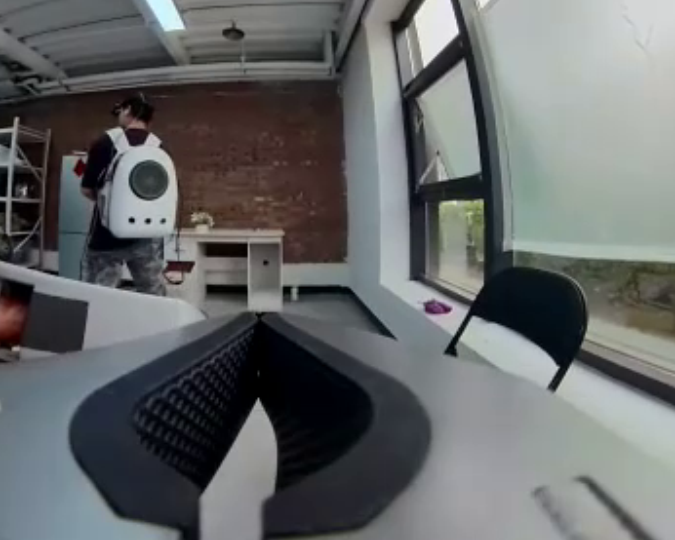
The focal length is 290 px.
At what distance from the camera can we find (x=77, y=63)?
2.037 metres

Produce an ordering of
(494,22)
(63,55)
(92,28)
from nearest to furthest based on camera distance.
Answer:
1. (494,22)
2. (92,28)
3. (63,55)

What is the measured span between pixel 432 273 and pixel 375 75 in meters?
1.615

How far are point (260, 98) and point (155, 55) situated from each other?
1407 mm

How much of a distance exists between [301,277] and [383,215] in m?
1.380

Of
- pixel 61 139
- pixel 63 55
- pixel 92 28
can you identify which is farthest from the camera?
pixel 61 139

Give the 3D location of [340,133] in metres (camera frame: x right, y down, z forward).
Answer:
(0.081, -1.501, 3.095)

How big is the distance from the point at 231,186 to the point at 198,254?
863mm

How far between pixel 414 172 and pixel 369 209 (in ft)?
1.608

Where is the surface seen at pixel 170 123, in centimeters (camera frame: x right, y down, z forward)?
(-186.9, -159.6, 268.4)

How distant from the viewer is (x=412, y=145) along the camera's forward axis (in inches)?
84.61

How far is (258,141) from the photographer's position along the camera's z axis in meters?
2.936

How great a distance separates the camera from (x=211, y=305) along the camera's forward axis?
112.36 inches

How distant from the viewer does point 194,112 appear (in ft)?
8.886

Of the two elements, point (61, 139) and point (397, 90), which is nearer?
point (397, 90)

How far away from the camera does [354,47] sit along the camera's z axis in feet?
7.587

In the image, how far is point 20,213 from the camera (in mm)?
2401

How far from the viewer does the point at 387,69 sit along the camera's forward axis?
6.665 feet

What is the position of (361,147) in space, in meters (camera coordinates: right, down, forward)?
(0.251, -1.069, 2.511)

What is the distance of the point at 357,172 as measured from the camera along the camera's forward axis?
8.980ft

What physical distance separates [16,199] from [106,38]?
2.140 meters

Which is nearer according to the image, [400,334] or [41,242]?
[400,334]
